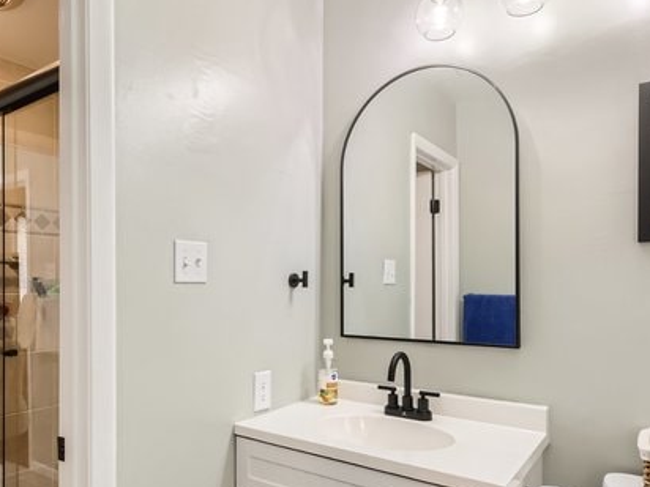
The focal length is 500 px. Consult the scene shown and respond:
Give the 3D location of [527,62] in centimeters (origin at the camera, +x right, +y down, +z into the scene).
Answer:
(64, -57, 164)

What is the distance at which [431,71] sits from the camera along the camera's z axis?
1.81 metres

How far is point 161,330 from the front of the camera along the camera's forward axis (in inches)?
51.1

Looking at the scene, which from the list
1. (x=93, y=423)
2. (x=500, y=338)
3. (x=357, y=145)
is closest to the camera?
(x=93, y=423)

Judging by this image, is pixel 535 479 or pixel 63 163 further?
pixel 535 479

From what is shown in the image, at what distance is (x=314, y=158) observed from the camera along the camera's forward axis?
1982 mm

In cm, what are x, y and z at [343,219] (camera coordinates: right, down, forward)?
(7, -9, 195)

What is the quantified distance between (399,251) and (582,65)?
0.80 meters

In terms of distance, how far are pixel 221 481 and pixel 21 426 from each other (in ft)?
2.72

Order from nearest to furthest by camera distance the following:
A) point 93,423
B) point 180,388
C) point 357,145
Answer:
point 93,423
point 180,388
point 357,145

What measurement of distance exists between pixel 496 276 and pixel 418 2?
1012 mm

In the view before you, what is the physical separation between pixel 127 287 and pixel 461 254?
3.57ft

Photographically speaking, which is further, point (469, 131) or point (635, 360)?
point (469, 131)

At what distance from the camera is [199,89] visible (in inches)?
57.2

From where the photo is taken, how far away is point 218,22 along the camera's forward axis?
5.02 feet

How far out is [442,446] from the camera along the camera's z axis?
152cm

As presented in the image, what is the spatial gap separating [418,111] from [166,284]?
109 centimetres

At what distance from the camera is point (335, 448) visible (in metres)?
1.31

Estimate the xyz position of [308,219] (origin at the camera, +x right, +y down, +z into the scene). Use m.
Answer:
(-0.07, -0.09, 1.93)

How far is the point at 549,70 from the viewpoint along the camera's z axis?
5.26 feet

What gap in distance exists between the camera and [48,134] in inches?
67.2

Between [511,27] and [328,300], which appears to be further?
[328,300]

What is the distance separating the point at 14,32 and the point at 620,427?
2768 mm
